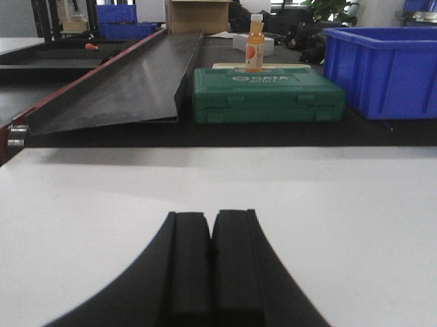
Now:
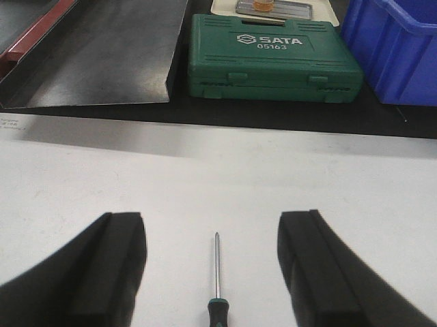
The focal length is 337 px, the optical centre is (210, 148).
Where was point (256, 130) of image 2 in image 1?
[257, 147]
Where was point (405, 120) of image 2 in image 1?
[391, 129]
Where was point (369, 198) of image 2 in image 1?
[369, 185]
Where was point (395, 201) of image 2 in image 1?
[394, 186]
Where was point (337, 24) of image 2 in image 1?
hidden
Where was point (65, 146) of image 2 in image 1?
[83, 164]
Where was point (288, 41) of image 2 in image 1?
[276, 78]
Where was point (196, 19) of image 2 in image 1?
[197, 70]
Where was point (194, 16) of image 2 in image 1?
[195, 69]
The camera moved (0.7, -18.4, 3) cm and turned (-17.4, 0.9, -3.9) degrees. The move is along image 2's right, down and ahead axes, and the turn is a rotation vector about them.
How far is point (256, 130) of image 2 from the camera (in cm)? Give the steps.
Match in image 1: (257, 147)
Lens distortion: small
Without the rotation = (257, 147) rotated by (17.4, -0.9, 3.9) degrees = (257, 45)
Parallax in y = 45 − 130 = -85 px
Pixels from centre = 45 − 148 = -103 px
Depth = (focal length × move down − pixels from centre × move ahead) / parallax = (337 × (-18.4) − (-103) × 3) / (-85) = (-6200.8 − (-309)) / (-85) = -5891.8 / (-85) = 69.3 cm
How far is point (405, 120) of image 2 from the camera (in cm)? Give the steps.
Match in image 1: (391, 129)
Lens distortion: small
Without the rotation = (391, 129) rotated by (17.4, -0.9, 3.9) degrees = (399, 35)
Parallax in y = 35 − 120 = -85 px
Pixels from centre = 35 − 148 = -113 px
Depth = (focal length × move down − pixels from centre × move ahead) / parallax = (337 × (-18.4) − (-113) × 3) / (-85) = (-6200.8 − (-339)) / (-85) = -5861.8 / (-85) = 69.0 cm
